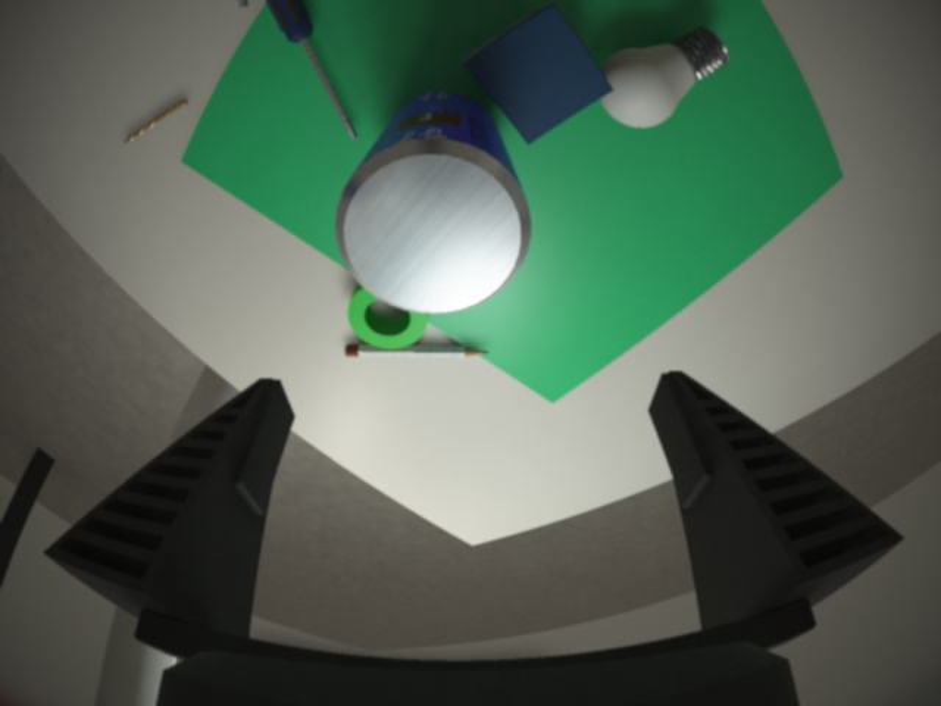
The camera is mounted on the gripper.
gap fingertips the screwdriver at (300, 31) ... 8 inches
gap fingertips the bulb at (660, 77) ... 7 inches
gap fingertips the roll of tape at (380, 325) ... 9 inches
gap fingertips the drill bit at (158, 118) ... 11 inches
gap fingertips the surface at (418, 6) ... 8 inches
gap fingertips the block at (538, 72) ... 6 inches
